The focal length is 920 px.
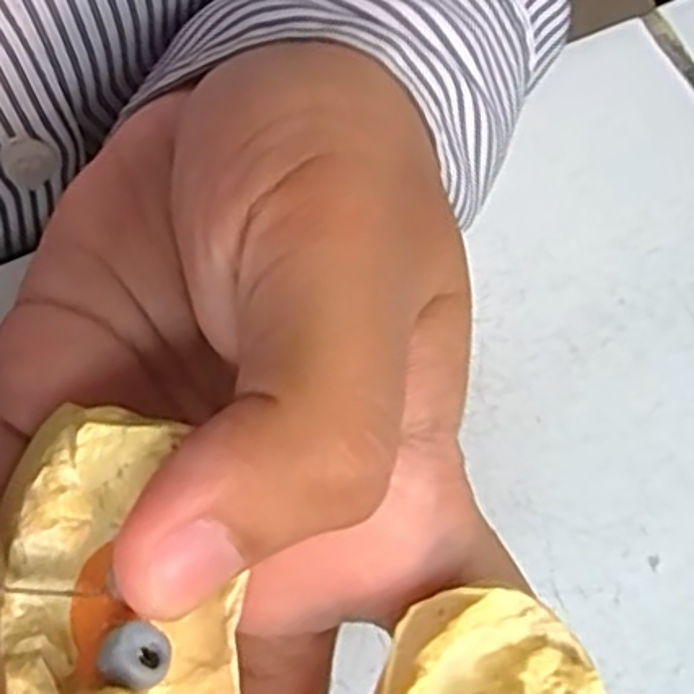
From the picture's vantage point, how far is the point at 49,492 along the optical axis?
0.104 m

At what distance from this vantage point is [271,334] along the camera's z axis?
4.00 inches

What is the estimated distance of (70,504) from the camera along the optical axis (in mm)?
104

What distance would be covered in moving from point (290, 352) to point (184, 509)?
0.020 m

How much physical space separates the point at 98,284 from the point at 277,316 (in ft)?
0.151

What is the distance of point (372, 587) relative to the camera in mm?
118

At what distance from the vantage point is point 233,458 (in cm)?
9.4

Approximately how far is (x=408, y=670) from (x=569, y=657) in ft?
0.060

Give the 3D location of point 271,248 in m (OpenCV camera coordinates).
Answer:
(-0.009, -0.011, 0.106)

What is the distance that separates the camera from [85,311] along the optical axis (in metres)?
0.133

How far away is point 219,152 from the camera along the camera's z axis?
0.379ft

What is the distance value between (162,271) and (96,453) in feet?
0.135

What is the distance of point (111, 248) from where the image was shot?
0.140 m

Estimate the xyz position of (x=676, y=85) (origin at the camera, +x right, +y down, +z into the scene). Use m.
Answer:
(0.077, -0.063, 0.232)

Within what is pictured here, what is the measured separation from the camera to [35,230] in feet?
0.646

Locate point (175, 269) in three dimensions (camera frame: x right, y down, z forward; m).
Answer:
(-0.026, -0.012, 0.137)
